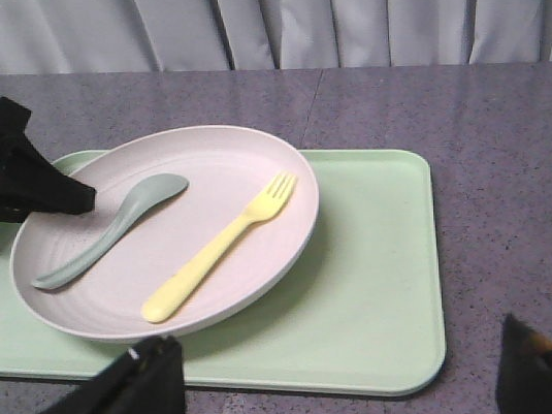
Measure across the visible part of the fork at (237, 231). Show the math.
Actual span ≈ 17.2 cm
Endpoints: (146, 319), (295, 177)
Span in the image = sqrt((295 - 146)^2 + (319 - 177)^2) = 206 px
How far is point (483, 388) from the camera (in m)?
0.30
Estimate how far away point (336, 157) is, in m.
0.50
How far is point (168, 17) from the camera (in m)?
0.68
